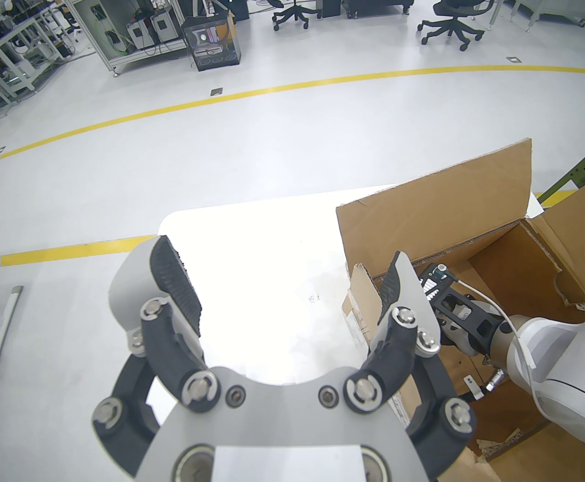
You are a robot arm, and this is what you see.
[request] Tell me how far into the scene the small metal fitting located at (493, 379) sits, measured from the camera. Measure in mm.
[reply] ~237 mm
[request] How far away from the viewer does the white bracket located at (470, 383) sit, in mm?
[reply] ~257 mm
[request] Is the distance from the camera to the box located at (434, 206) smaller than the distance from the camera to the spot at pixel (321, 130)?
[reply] yes
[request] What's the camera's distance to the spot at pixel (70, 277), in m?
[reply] ~1.268 m
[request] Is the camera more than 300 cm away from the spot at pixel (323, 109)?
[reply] no
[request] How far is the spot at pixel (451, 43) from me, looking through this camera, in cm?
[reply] ~212.3 cm
